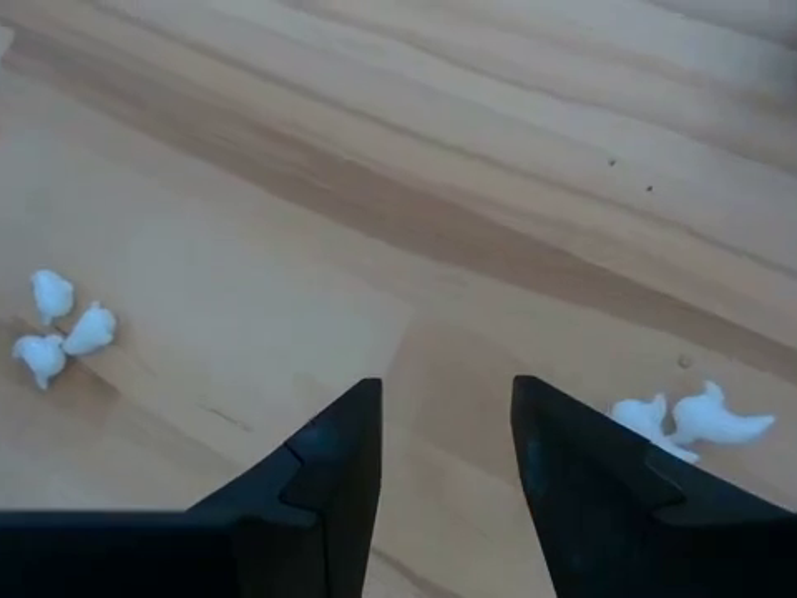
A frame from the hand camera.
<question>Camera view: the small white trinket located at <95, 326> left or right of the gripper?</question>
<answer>left</answer>
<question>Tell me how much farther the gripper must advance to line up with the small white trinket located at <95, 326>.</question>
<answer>5 in</answer>
